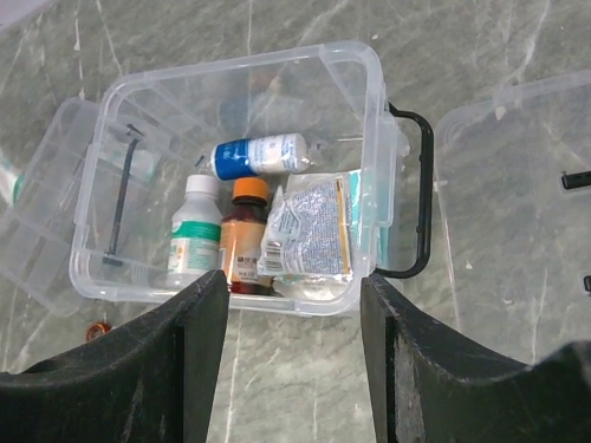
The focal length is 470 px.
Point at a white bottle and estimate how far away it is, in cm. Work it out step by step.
Location: (196, 223)
Edge pixels: (172, 230), (219, 234)
Size in pixels = √((219 − 172)² + (234 − 230)²) = 47 px
Actual size ≈ 4.0 cm
Distance from the camera = focal length × actual size ÷ size in pixels = 470 × 4.0 ÷ 47 = 40.0 cm
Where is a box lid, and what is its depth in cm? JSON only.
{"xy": [558, 183], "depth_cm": 33.2}
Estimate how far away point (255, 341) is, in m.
0.39
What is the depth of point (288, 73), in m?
0.31
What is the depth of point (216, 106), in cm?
35.9
